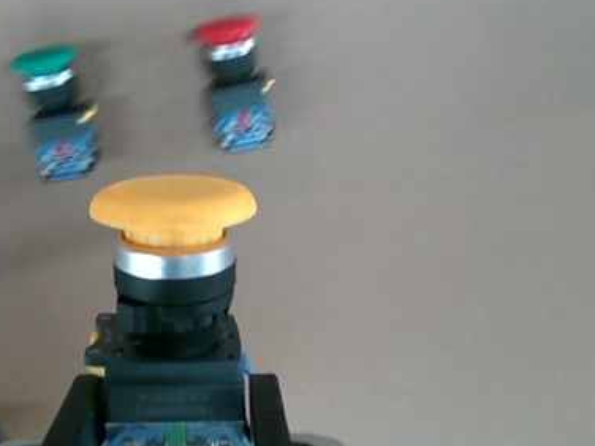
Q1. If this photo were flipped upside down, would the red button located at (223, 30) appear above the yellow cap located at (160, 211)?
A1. No.

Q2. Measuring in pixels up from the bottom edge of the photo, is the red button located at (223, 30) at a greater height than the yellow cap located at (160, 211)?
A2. Yes.

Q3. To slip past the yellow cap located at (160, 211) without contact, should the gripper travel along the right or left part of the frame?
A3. Right.

